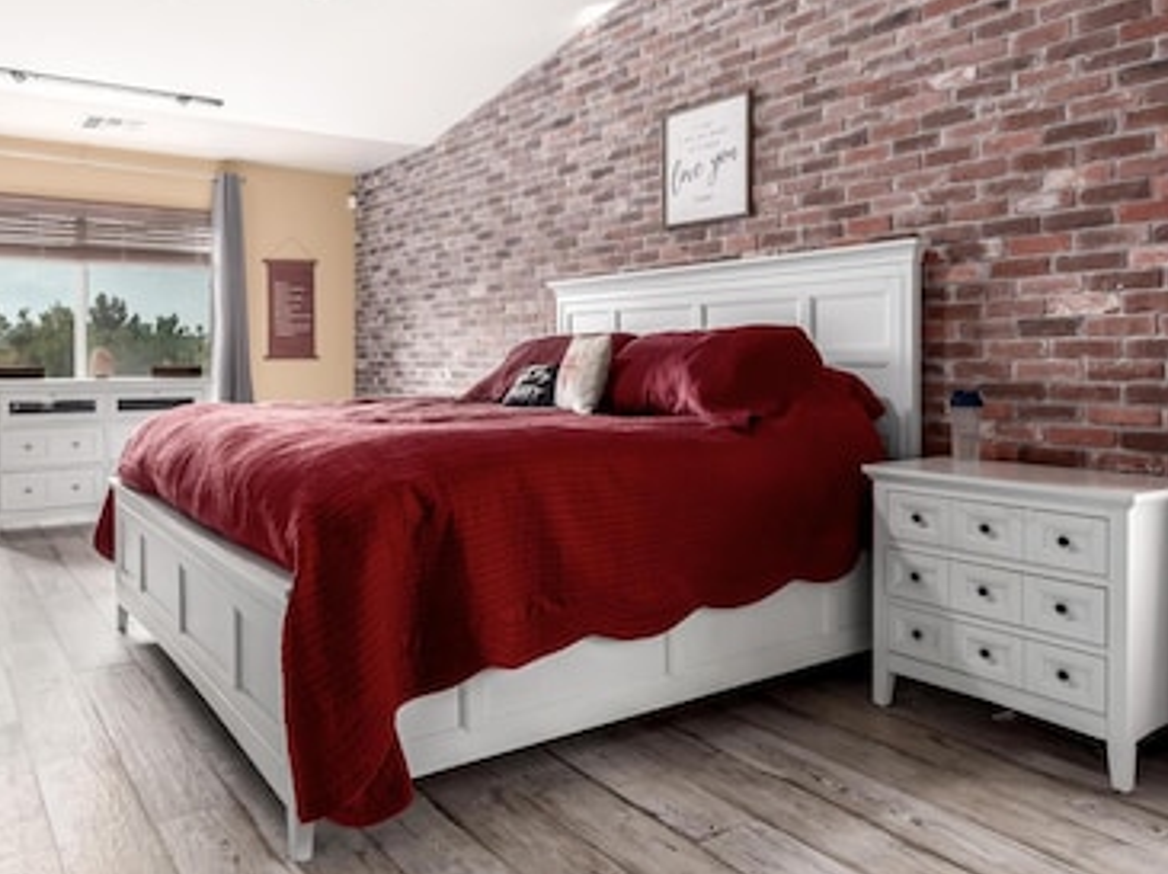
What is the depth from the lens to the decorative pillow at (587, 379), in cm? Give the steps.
Edge pixels: (592, 333), (574, 413)
Actual size across the line of sight ~ 30.8 cm
Size in the image = sqrt((592 - 574)**2 + (413 - 333)**2) = 82 px
Focal length ~ 940 px
Depth = focal length * actual size / size in the image = 940 * 30.8 / 82 = 353.1 cm
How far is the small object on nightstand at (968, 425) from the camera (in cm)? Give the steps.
Edge pixels: (966, 388), (963, 461)
Actual size across the line of sight ~ 21.8 cm
Size in the image = sqrt((966 - 963)**2 + (461 - 388)**2) = 73 px
Depth = focal length * actual size / size in the image = 940 * 21.8 / 73 = 280.7 cm
